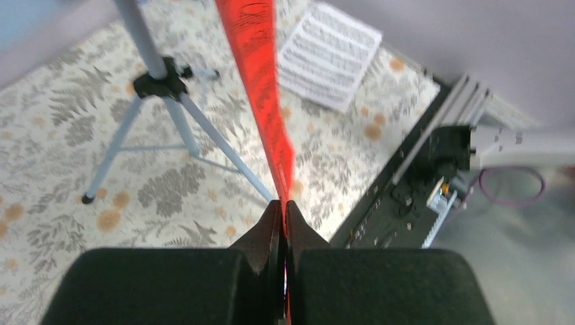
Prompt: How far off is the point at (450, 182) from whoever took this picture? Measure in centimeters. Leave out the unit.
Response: 63.2

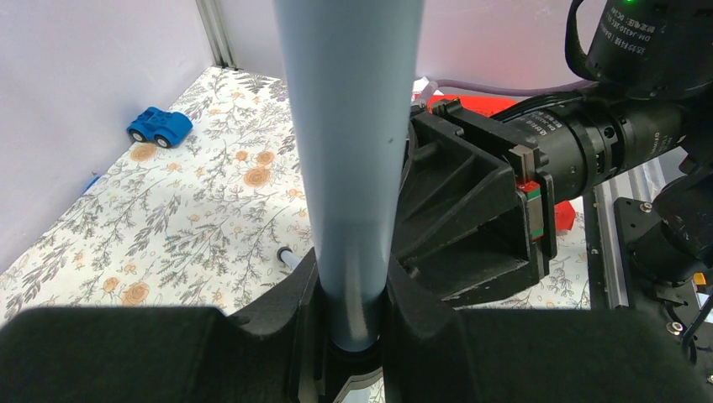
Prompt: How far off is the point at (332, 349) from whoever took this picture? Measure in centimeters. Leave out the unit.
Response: 11.9

